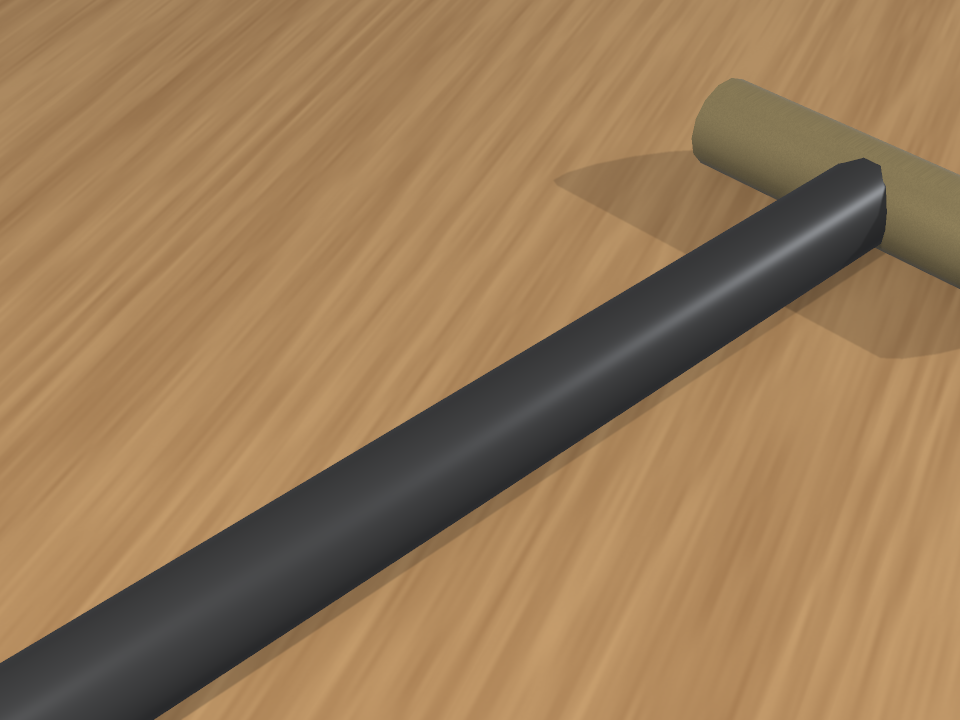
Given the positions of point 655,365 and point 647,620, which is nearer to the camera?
point 647,620

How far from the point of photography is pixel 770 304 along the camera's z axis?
1.328ft

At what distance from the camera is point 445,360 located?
0.409m

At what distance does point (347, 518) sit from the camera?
331mm

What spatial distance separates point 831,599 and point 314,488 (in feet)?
0.366

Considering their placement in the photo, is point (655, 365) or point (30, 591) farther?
point (655, 365)

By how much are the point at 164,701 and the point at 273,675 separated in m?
0.027

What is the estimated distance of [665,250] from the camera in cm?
44.7

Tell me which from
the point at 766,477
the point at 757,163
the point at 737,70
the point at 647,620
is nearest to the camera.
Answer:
the point at 647,620

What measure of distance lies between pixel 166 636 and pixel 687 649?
0.346 feet

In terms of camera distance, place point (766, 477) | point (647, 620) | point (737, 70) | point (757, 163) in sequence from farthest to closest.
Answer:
point (737, 70), point (757, 163), point (766, 477), point (647, 620)

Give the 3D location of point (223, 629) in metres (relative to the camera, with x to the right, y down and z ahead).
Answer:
(-0.049, 0.052, 0.312)

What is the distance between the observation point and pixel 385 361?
1.342 feet

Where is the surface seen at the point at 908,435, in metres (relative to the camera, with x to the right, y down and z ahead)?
(0.102, 0.018, 0.385)

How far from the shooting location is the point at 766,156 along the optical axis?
0.452 meters

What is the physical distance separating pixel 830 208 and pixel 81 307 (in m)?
0.198

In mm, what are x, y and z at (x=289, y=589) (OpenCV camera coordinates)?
(-38, 45, 321)

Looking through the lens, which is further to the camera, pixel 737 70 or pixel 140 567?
pixel 737 70

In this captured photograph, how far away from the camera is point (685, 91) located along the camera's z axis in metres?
0.519

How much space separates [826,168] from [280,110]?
17.4 cm

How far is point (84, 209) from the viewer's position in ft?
1.529

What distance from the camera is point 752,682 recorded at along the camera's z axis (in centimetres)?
32.6

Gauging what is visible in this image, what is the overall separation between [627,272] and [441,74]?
12.5cm
